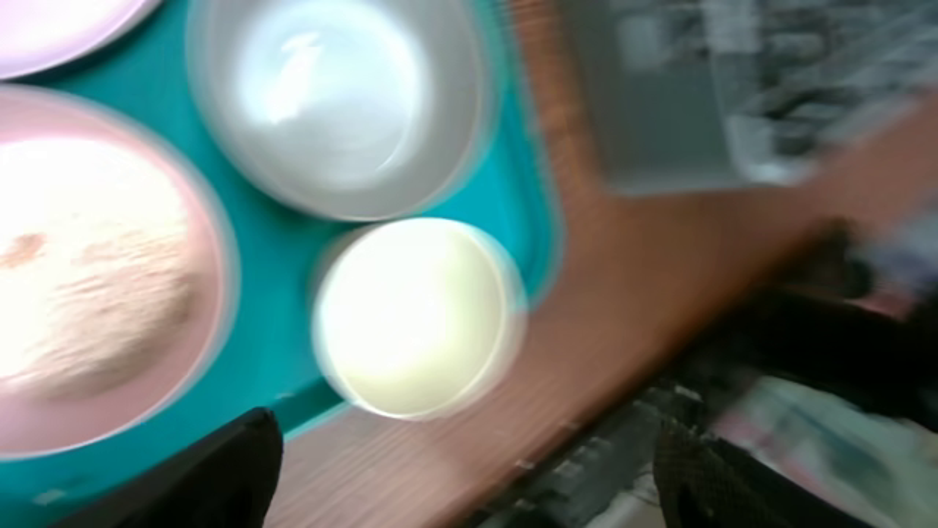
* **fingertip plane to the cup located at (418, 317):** 9.2 cm.
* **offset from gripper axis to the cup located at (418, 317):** 2.0 cm left / 3.1 cm down.
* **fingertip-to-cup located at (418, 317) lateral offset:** 2.0 cm left.
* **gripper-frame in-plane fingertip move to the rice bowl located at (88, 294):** 15.1 cm left / 2.0 cm down.
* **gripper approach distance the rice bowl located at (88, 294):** 9.2 cm.
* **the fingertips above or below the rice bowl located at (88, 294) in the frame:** Below.
